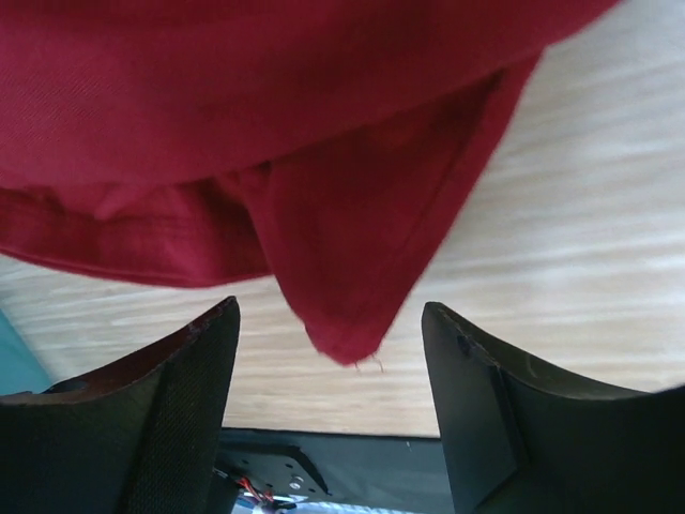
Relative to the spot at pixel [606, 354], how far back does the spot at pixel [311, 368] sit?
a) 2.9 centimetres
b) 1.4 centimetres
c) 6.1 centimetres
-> c) 6.1 centimetres
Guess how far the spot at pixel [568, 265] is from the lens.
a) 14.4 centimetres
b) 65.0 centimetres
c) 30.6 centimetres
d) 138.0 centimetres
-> a) 14.4 centimetres
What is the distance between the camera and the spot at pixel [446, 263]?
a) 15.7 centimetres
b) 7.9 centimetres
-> a) 15.7 centimetres
